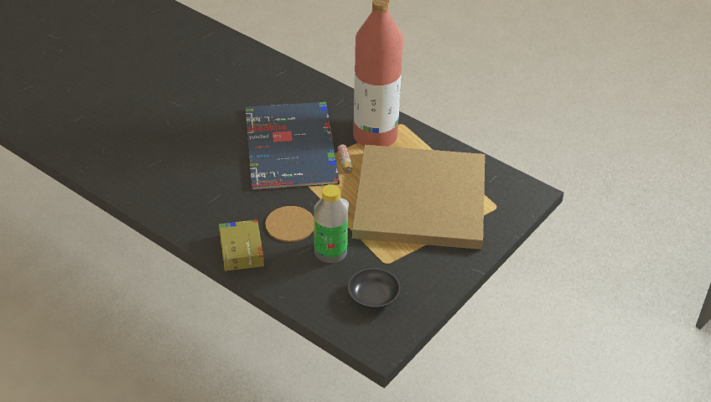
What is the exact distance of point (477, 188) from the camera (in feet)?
6.760

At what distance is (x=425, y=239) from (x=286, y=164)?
32.6 centimetres

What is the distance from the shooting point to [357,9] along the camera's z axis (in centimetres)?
359.4

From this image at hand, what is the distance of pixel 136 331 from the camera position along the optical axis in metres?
2.601

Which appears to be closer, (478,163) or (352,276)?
(352,276)

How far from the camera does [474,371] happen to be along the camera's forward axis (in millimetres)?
2534

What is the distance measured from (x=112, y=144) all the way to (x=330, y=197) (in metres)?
0.543

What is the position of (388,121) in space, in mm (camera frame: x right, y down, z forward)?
(64, -154, 2134)

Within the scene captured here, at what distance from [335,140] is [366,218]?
253mm

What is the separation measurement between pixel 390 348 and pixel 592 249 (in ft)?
3.785

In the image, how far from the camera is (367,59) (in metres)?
2.033

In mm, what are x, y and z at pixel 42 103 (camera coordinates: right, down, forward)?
(-637, -199, 2259)

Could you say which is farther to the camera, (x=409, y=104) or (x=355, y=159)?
(x=409, y=104)

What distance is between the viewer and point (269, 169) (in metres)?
2.110

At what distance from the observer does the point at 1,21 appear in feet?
8.095

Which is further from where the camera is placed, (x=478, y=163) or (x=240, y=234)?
(x=478, y=163)

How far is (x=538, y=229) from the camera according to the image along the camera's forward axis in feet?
9.430

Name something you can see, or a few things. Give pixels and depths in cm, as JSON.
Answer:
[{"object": "bowl", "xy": [374, 287], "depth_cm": 190.4}]
